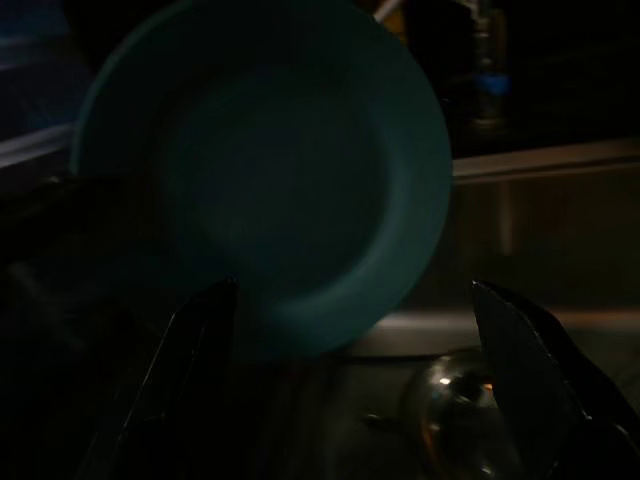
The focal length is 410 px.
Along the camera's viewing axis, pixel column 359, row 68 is 23.2 centimeters out.
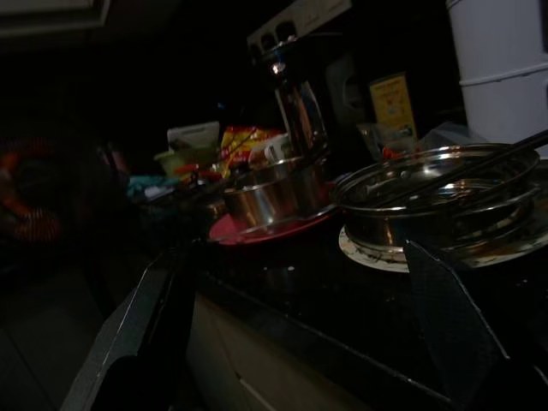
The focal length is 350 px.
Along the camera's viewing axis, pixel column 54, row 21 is 116.3 centimeters out.
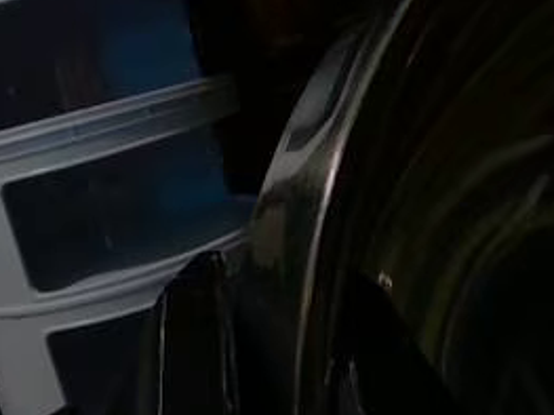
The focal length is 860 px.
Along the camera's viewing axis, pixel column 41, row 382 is 55.8 centimeters out.
